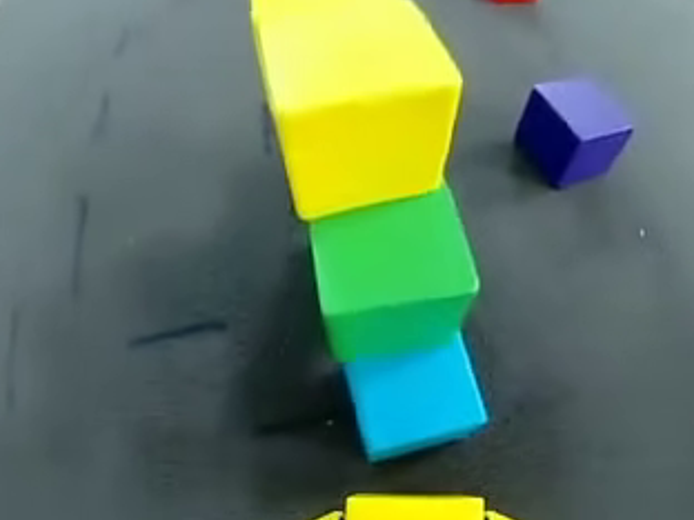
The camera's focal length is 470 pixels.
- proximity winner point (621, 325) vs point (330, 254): Point (330, 254)
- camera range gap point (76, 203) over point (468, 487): 6.1 cm
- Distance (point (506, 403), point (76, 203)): 18.9 cm
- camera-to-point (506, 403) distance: 13.2 cm
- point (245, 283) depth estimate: 15.7 cm
